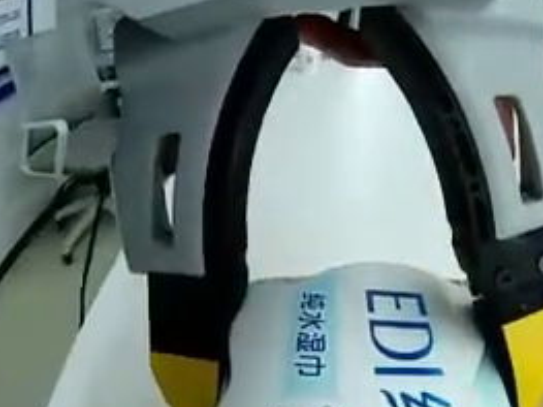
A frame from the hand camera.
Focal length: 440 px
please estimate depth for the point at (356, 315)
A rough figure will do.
11 cm
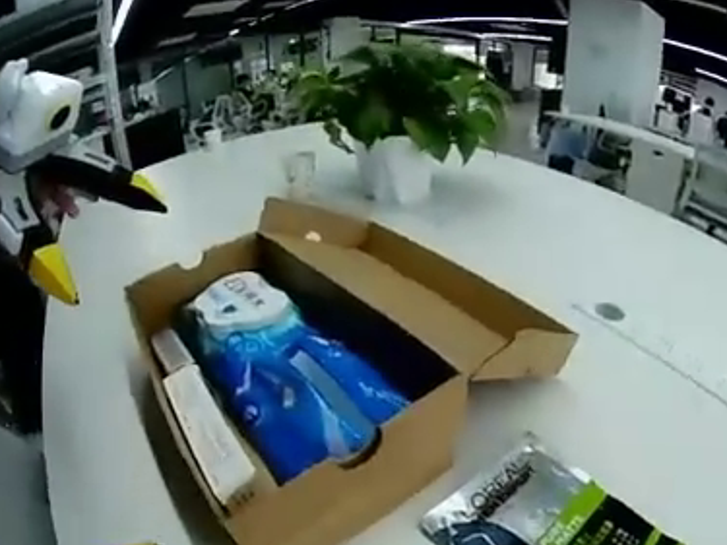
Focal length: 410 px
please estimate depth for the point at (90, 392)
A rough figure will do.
35 cm
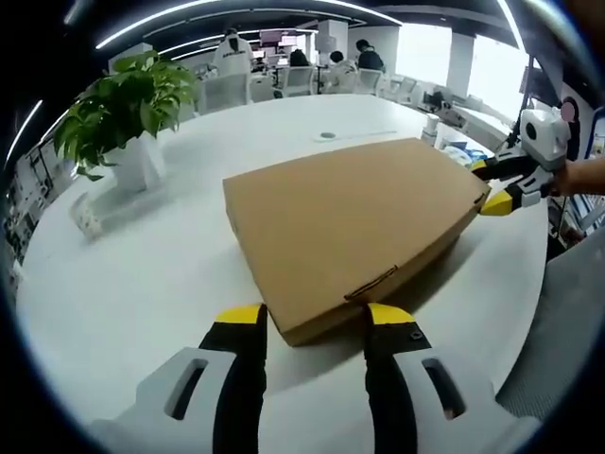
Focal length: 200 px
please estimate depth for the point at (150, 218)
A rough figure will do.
27 cm
